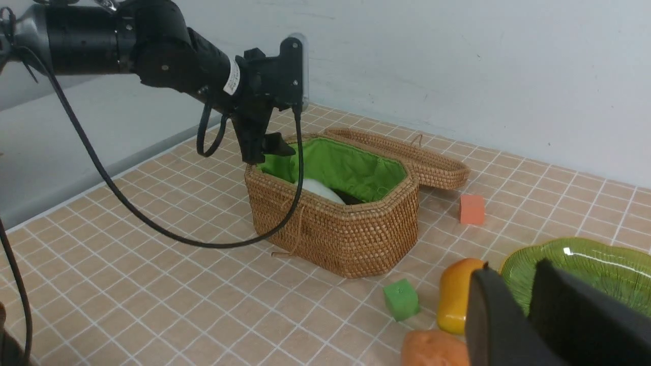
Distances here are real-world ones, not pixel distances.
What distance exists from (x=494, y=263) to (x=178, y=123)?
81.8 cm

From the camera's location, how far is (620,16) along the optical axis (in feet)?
2.27

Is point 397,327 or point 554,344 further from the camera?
point 397,327

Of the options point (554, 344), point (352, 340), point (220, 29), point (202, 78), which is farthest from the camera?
point (220, 29)

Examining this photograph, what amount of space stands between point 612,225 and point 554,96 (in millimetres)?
242

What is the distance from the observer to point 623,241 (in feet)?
2.28

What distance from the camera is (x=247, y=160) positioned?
0.54 meters

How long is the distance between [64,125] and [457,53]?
996mm

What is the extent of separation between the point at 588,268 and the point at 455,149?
38.8 cm

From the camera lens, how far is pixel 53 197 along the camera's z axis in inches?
37.05

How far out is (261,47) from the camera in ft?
3.88

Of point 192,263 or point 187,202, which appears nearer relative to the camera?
point 192,263

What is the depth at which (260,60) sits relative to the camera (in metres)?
0.51

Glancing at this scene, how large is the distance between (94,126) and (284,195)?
2.453 feet

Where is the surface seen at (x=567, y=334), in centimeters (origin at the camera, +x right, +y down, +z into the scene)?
(4.5, 2.8, 9.0)

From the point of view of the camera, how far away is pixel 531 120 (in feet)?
2.82

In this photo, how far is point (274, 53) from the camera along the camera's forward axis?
1166mm

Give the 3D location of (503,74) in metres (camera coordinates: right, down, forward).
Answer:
(0.307, -0.214, 0.846)

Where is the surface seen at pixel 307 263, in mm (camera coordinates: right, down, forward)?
(-43, 110, 705)

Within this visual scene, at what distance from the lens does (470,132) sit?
0.95 m

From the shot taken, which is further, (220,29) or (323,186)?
(220,29)

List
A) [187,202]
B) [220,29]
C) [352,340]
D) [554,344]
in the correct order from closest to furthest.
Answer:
[554,344] < [352,340] < [187,202] < [220,29]

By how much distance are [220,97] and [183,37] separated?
78mm
